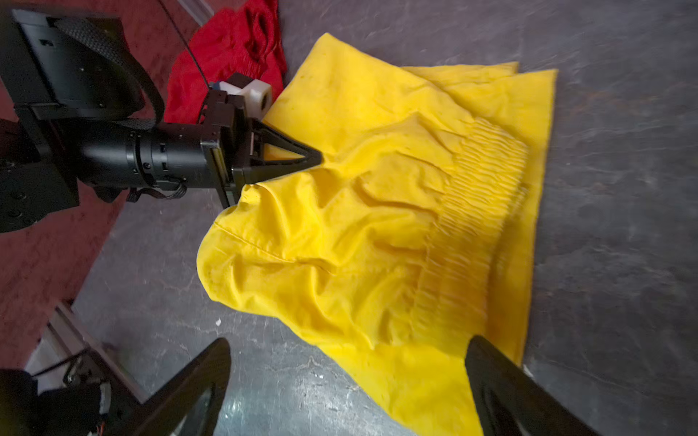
(1) Estimate the camera's range to the surface at <325, 20>. Measure in inches.
Solution: 16.9 inches.
(2) What's the distance to the surface at <308, 222> from the camera position? Measure in inches.
Solution: 8.7 inches.
(3) Please determine how far apart the surface at <190, 396> and the surface at <308, 222> are. Measure in inches.
Solution: 6.1 inches.
